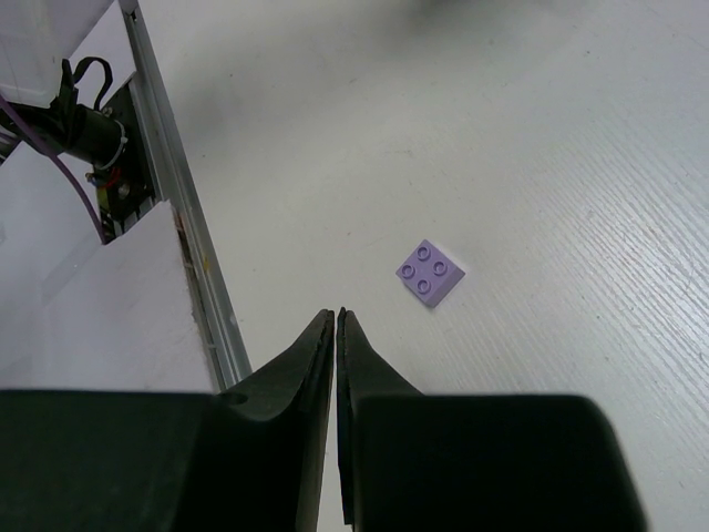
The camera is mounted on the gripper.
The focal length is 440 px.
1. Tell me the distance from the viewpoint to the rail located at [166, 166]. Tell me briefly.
From the viewpoint of this photo, the rail located at [166, 166] is 515 mm away.
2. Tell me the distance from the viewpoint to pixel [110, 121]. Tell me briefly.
From the viewpoint of this photo, pixel [110, 121] is 528 mm away.
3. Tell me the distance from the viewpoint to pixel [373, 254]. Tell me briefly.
From the viewpoint of this photo, pixel [373, 254] is 334 mm away.
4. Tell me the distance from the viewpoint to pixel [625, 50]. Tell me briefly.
From the viewpoint of this photo, pixel [625, 50] is 273 mm away.
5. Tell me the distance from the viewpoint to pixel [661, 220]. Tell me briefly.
From the viewpoint of this photo, pixel [661, 220] is 241 mm away.
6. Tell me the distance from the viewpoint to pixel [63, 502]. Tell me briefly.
From the viewpoint of this photo, pixel [63, 502] is 28 mm away.
